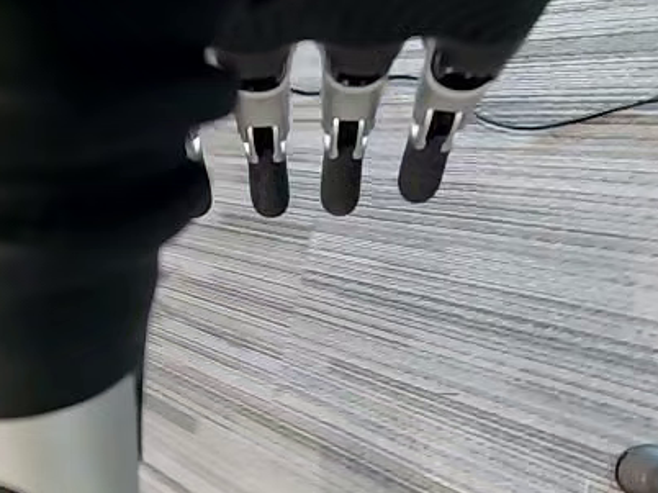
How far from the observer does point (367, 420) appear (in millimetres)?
681

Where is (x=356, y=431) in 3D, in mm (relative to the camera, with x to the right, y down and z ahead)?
(38, 249, 686)

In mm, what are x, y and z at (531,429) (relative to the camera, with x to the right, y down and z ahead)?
(220, 203, 593)

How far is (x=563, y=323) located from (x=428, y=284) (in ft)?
0.50

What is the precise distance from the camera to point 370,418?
679mm

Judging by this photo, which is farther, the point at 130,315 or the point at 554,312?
the point at 554,312

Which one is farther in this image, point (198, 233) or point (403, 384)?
point (198, 233)

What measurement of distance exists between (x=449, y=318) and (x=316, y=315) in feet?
0.60

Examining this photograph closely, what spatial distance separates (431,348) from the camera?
2.163 feet

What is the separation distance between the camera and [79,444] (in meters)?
0.06

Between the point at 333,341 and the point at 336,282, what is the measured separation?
0.08 m

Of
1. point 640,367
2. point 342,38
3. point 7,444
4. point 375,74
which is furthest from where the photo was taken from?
point 640,367

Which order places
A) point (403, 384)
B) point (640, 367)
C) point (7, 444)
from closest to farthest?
point (7, 444), point (640, 367), point (403, 384)

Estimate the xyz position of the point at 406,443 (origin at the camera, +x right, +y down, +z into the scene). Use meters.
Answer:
(0.098, 0.248, 0.652)

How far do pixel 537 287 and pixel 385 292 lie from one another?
175 millimetres

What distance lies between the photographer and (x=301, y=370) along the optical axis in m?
0.74

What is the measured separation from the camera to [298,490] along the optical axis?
0.71m

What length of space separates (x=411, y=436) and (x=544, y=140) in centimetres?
37.6

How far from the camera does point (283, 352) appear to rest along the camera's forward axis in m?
0.76

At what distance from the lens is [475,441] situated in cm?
61.6

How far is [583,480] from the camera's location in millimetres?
562

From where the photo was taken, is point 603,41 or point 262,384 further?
point 262,384

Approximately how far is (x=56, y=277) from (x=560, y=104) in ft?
2.19
